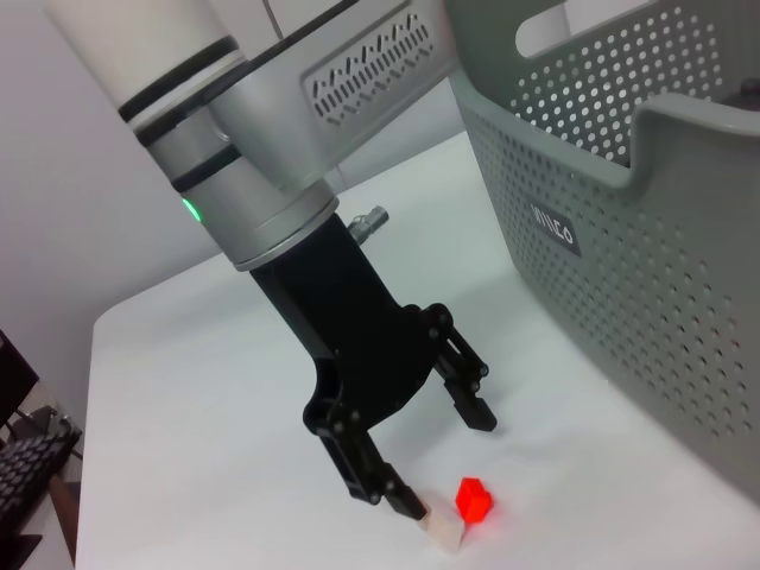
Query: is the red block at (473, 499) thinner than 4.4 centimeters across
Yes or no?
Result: yes
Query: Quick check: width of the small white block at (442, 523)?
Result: I'd estimate 2.6 centimeters.
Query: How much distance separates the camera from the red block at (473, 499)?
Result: I'd estimate 36.4 centimeters.
